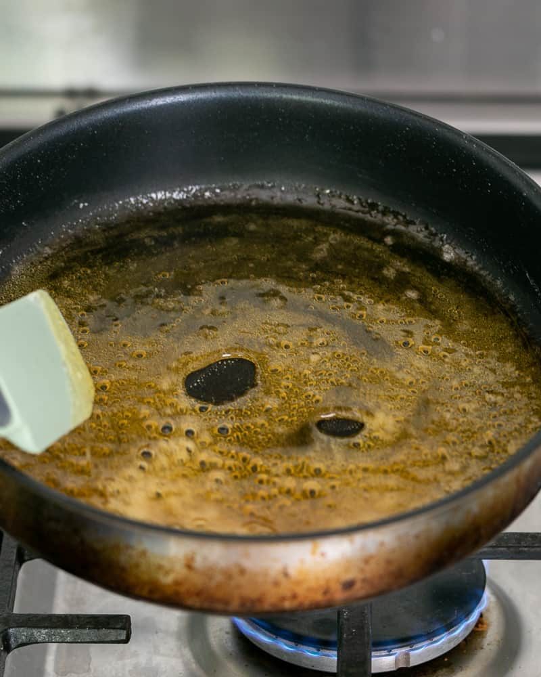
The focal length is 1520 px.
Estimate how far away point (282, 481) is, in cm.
59.1
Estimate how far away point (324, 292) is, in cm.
70.0
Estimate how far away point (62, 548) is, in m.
0.518
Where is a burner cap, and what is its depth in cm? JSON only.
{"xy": [391, 624], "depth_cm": 64.8}
